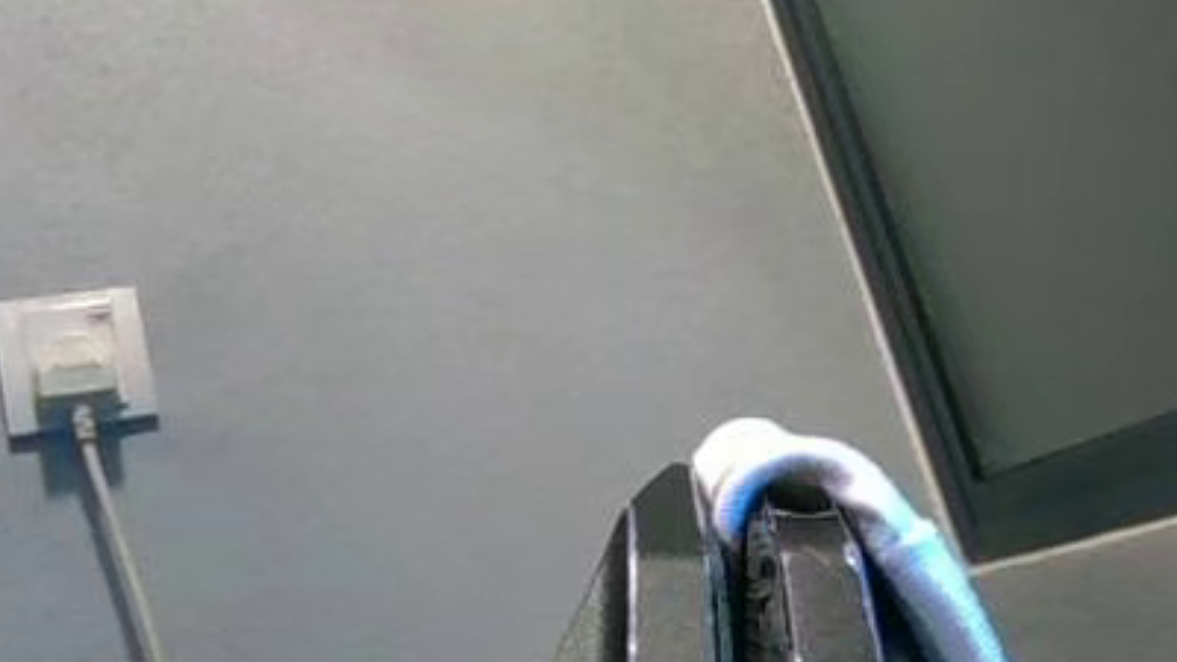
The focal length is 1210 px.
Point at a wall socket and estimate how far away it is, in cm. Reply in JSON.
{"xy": [66, 363], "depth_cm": 72.0}
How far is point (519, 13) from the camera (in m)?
0.950
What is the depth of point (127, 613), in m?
0.690
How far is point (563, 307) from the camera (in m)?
0.883
